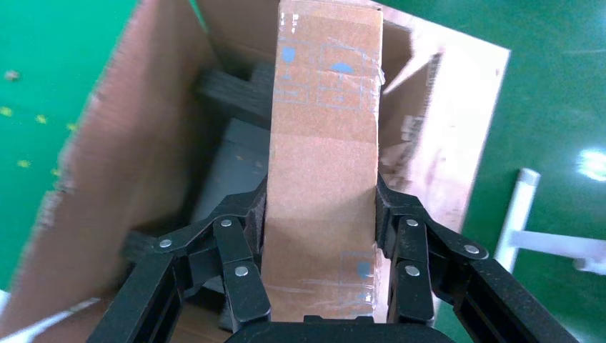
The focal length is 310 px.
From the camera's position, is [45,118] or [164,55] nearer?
[164,55]

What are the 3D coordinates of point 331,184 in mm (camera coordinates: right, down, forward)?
(12, 4, 141)

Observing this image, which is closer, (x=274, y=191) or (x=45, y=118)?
(x=274, y=191)

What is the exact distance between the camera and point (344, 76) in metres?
0.148

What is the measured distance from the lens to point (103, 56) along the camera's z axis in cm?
53.1

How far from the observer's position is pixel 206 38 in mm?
455

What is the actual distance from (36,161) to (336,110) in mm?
599

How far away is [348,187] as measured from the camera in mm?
142

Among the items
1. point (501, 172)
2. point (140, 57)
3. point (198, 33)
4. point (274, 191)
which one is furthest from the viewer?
point (501, 172)

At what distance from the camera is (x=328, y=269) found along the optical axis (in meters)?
0.137

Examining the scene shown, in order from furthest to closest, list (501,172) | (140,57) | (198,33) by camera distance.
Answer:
(501,172), (198,33), (140,57)

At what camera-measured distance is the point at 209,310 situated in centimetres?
43.7

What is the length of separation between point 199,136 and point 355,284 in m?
0.475

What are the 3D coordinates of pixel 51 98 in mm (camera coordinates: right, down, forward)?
(-433, -131, 526)

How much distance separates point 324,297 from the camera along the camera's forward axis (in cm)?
13.5

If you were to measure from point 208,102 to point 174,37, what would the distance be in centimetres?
12.4

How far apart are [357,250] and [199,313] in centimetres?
36.8

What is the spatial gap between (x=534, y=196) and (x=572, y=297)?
398 millimetres

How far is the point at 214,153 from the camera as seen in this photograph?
0.564 m

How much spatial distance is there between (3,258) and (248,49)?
52.0 cm

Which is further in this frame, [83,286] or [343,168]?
[83,286]

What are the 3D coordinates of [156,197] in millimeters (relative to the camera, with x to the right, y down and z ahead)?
(-224, 34, 470)

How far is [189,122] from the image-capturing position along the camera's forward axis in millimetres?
497
